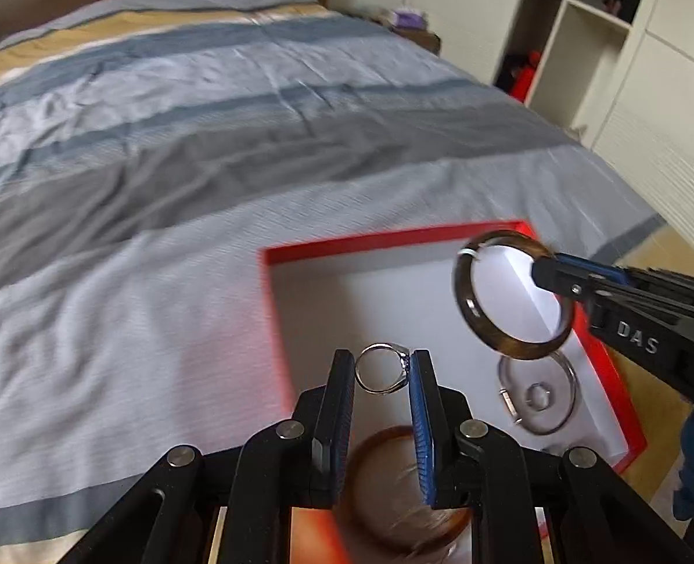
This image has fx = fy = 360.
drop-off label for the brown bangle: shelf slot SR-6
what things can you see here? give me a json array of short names ["silver ring", "brown bangles", "silver bracelet", "open box", "striped bedspread", "black grippers", "white shelf unit"]
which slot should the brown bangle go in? shelf slot SR-6
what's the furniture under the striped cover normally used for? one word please sleeping
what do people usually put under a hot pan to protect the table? a trivet
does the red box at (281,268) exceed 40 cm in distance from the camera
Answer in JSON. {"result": false}
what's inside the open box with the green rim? the rim is red, not green
